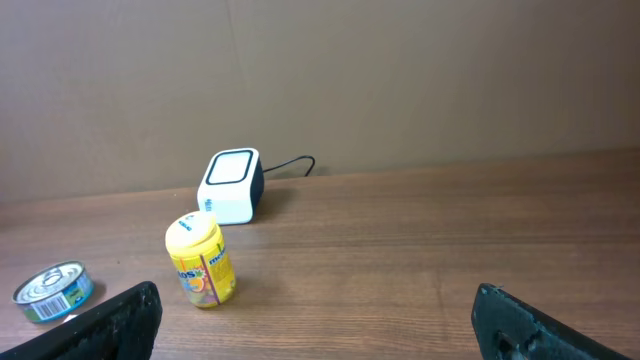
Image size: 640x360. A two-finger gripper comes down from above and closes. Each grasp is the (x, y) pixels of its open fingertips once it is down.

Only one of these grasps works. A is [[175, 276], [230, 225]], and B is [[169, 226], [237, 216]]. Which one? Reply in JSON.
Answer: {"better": "A", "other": "misses"}

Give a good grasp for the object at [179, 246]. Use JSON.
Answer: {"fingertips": [[160, 262], [231, 234]]}

